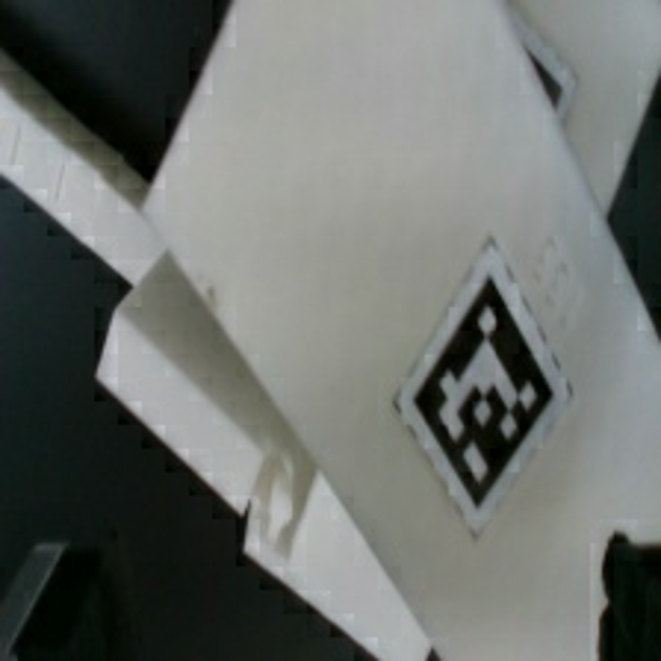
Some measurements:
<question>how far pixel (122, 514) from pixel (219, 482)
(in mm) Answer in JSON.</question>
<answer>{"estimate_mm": 181}</answer>
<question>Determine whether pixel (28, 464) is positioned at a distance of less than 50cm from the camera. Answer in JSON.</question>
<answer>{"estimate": true}</answer>
